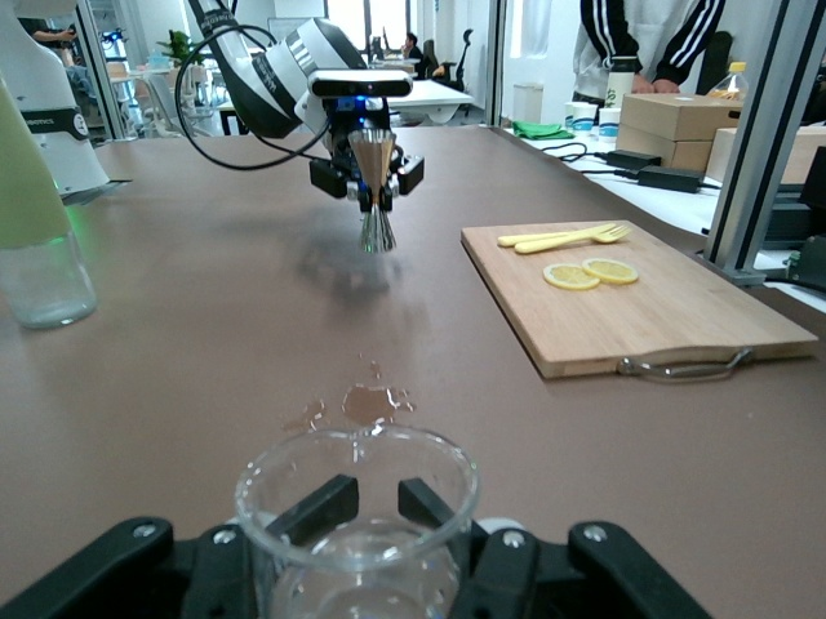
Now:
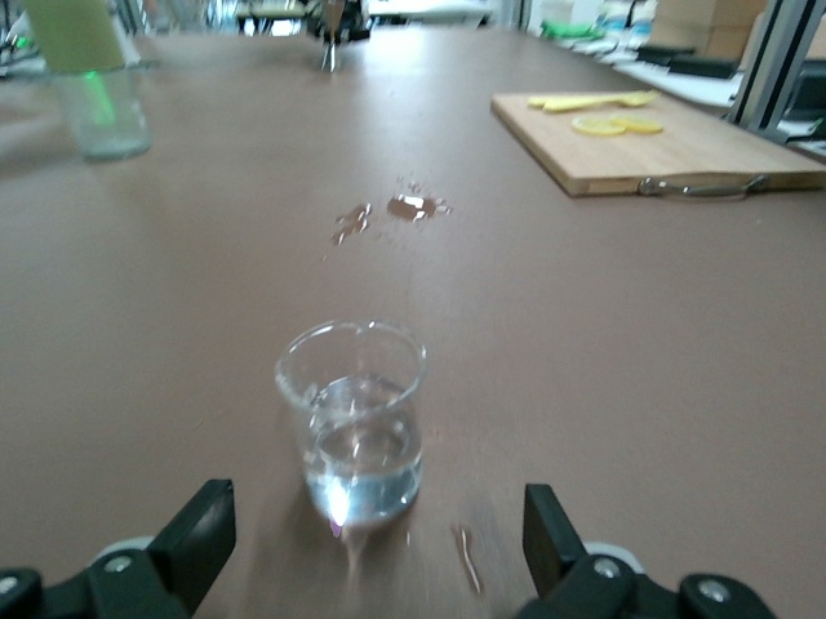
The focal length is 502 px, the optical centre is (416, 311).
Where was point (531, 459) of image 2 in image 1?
out of view
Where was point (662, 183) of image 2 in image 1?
[642, 365]
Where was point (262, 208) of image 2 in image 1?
[205, 406]
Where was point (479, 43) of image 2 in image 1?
[452, 144]
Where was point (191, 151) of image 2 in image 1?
[141, 312]
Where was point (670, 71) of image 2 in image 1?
[639, 183]
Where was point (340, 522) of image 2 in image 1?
out of view
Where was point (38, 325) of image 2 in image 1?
out of view
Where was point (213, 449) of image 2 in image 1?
out of view
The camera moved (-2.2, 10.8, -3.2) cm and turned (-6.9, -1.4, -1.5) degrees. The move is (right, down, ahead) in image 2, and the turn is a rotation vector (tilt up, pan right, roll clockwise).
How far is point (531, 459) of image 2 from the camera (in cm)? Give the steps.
In image 1: out of view, so can't triangulate
Depth by eye ≈ 20.2 cm
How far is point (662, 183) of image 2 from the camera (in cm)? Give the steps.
In image 1: (642, 365)
Lens distortion: small
Corrected for the turn = (642, 365) rotated by (6.9, 1.4, 1.5) degrees = (655, 311)
Disparity in y = 311 − 183 = 128 px
Pixels from centre = 311 − 311 = 0 px
Depth = (focal length × move down − pixels from centre × move ahead) ÷ disparity = (502 × 10.8 − 0 × (-3.2)) ÷ 128 = (5421.6 − 0) ÷ 128 = 5421.6 ÷ 128 = 42.4 cm
